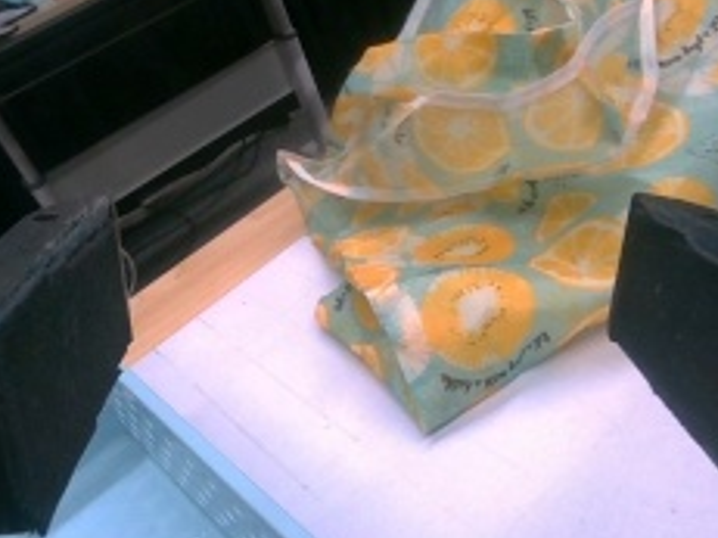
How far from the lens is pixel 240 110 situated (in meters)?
1.820

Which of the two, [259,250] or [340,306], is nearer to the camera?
[340,306]

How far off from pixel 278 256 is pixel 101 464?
6.38 inches

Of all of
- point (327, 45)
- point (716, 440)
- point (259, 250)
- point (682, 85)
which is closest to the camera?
point (716, 440)

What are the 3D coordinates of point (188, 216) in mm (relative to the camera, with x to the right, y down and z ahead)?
(-511, -157, 1996)

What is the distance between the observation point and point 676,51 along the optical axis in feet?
1.054

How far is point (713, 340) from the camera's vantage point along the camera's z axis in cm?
8.7

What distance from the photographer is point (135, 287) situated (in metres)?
1.761

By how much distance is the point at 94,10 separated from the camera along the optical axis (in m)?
0.993

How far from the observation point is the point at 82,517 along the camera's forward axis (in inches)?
11.78

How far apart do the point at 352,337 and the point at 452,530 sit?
111mm

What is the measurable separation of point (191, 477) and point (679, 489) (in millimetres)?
171

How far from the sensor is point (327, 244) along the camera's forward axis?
375 mm

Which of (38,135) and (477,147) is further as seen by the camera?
(38,135)

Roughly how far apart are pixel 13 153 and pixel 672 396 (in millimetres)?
1600

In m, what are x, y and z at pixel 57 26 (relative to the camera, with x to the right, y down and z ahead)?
(-0.439, -0.352, 0.964)

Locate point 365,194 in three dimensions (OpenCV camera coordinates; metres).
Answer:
(0.003, -0.038, 0.348)

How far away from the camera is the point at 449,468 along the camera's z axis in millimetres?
266

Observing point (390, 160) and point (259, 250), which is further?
point (259, 250)

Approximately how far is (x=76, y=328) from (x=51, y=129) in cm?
164.1

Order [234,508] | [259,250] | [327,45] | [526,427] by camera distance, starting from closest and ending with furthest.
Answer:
[234,508] → [526,427] → [259,250] → [327,45]

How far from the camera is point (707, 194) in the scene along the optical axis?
0.291 metres

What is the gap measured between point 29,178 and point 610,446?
151.5 centimetres
